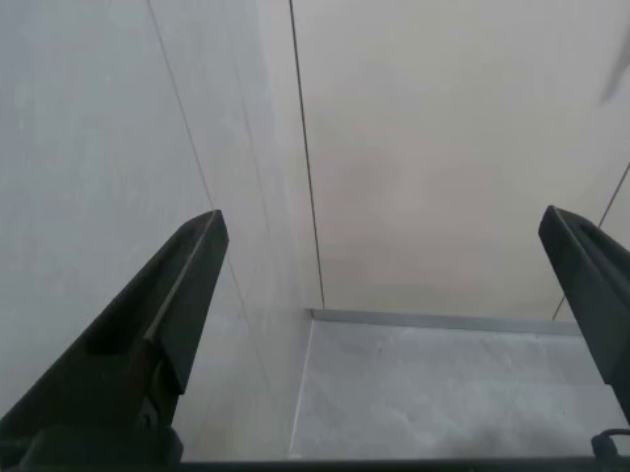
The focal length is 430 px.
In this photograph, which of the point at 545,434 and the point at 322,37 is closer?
the point at 322,37

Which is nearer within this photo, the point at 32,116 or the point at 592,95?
the point at 32,116

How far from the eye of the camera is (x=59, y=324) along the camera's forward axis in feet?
0.596

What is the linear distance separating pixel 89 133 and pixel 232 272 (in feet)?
0.650

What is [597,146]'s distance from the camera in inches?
18.02

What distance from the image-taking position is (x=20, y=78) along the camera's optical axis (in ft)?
0.513

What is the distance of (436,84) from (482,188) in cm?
15.3

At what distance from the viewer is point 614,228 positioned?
0.548 m

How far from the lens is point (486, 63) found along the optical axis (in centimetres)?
41.0

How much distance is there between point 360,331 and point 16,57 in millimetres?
738

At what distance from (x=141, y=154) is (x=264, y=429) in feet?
1.285

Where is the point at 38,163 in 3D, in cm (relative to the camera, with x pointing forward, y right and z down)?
(16.6, -10.1, -2.7)

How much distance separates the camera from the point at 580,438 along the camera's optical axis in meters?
0.647

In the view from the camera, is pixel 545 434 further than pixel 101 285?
Yes

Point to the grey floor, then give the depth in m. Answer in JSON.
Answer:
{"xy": [462, 392], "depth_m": 0.721}

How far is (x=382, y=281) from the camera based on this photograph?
0.668 m

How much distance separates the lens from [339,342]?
0.806 meters

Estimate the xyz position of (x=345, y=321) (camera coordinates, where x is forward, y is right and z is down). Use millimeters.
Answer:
(835, 61, 168)
